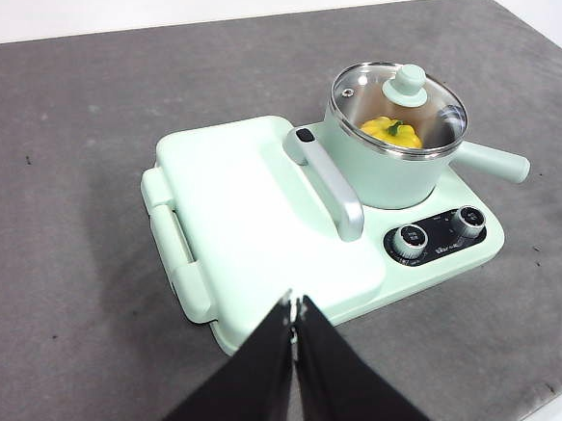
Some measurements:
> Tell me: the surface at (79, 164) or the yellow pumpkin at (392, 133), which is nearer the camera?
yellow pumpkin at (392, 133)
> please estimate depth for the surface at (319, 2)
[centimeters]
89.7
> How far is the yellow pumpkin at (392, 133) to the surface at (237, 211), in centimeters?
19.6
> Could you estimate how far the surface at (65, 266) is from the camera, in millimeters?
471
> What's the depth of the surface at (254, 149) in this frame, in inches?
19.2
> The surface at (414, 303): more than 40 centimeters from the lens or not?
yes
